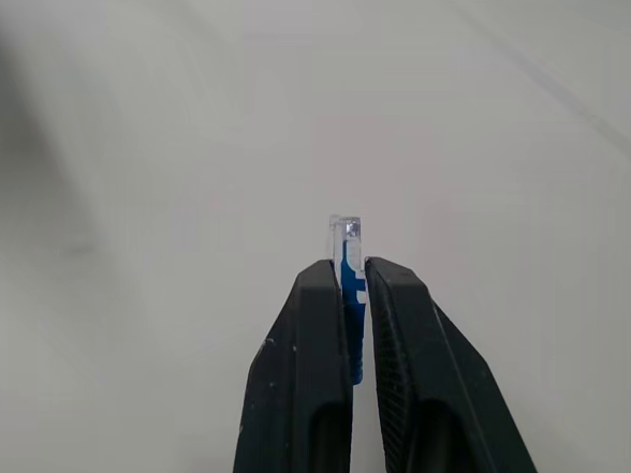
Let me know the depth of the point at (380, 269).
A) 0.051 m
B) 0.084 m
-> B
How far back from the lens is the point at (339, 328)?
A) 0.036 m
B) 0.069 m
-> B
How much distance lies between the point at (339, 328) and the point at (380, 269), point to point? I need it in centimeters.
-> 1.9 cm
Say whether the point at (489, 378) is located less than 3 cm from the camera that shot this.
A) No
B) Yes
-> A
